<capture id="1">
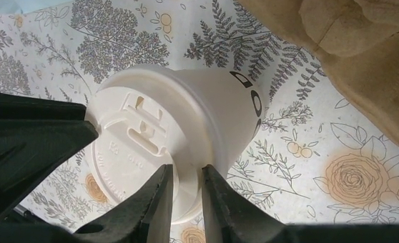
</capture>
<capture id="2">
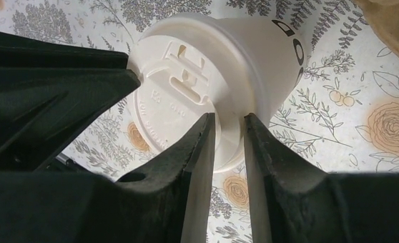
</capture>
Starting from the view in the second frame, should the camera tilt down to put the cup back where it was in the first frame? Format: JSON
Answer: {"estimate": "no"}
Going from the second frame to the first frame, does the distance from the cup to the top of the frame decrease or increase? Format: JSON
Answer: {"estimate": "increase"}
